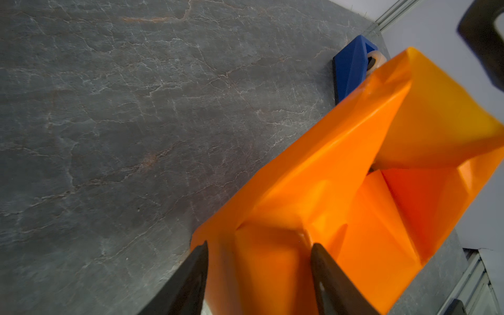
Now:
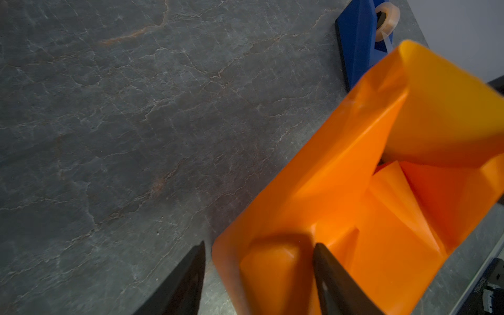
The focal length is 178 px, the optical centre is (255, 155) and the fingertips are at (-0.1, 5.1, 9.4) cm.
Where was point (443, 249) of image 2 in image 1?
[418, 259]
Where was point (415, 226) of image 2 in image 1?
[395, 231]
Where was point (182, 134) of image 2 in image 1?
[182, 118]
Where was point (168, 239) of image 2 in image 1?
[148, 218]
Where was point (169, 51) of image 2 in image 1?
[184, 43]
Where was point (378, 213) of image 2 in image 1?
[364, 214]
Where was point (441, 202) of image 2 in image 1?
[418, 205]
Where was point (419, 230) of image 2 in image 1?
[398, 236]
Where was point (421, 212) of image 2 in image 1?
[401, 219]
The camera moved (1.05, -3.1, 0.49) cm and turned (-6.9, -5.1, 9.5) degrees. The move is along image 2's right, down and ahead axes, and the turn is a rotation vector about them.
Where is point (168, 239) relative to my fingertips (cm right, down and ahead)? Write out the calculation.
Match in image 1: (148, 218)
Lens distortion: small
With the camera's turn undone = (148, 218) rotated by (6.9, 5.1, -9.5) degrees = (181, 207)
Shift in y = 207 − 239 = -32 px
Pixels from centre = 207 − 155 = 52 px
Depth = (focal length × move down − pixels from centre × move ahead) / shift = (178 × (-3.1) − 52 × 0.49) / (-32) = (-551.8 − 25.48) / (-32) = -577.28 / (-32) = 18.0 cm
Right of the camera ≈ -8.8 cm
Down from the camera ≈ 8.0 cm
Offset = (right, down, depth) − fingertips = (-8.8, 8.0, 18.0) − (-0.1, 5.1, 9.4) = (-8.7, 2.9, 8.6) cm
Between the fingers? no
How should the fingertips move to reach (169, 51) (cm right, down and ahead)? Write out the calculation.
Match in image 1: (184, 43)
Lens distortion: small
With the camera's turn undone = (184, 43) rotated by (6.9, 5.1, -9.5) degrees = (177, 29)
Shift in y = 29 − 51 = -22 px
Pixels from centre = 29 − 155 = -126 px
Depth = (focal length × move down − pixels from centre × move ahead) / shift = (178 × (-3.1) − (-126) × 0.49) / (-22) = (-551.8 − (-61.74)) / (-22) = -490.06 / (-22) = 22.3 cm
Right of the camera ≈ -10.8 cm
Down from the camera ≈ -12.2 cm
Offset = (right, down, depth) − fingertips = (-10.8, -12.2, 22.3) − (-0.1, 5.1, 9.4) = (-10.7, -17.3, 12.9) cm
Between the fingers? no
